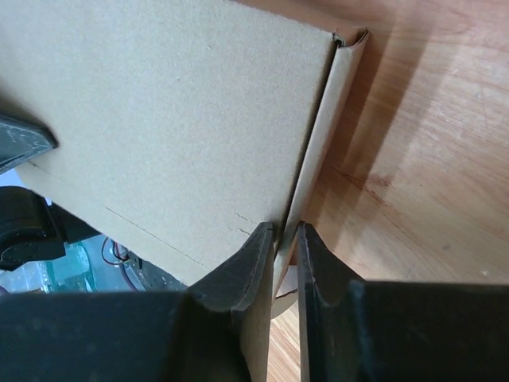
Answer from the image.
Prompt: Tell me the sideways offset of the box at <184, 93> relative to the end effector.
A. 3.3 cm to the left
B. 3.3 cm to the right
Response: A

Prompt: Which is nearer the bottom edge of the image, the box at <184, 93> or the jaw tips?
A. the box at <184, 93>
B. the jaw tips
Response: B

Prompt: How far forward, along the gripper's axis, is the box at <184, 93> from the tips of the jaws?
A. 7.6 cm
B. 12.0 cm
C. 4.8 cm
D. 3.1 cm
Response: D

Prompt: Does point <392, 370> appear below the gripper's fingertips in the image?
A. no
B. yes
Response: B

